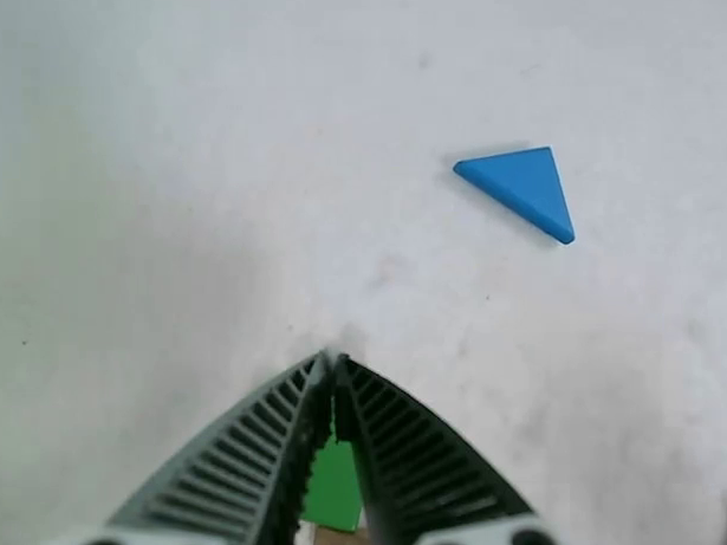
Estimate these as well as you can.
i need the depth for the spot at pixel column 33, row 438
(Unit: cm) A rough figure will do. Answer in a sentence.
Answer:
Along the camera's viewing axis, the spot at pixel column 33, row 438 is 16 centimetres out.
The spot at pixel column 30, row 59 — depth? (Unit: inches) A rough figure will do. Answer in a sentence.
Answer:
The camera sees the spot at pixel column 30, row 59 at a depth of 7 inches.
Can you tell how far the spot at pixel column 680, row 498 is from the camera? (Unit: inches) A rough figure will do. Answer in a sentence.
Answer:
The camera is separated from the spot at pixel column 680, row 498 by 7 inches.
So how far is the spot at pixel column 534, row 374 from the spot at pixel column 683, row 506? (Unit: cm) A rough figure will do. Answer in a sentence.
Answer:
The direct distance between the spot at pixel column 534, row 374 and the spot at pixel column 683, row 506 works out to 6 centimetres.
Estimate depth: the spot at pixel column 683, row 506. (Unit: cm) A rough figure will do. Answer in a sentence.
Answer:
The spot at pixel column 683, row 506 lies at roughly 17 centimetres from the camera.
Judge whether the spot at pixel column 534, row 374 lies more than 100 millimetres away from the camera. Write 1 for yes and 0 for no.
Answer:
1
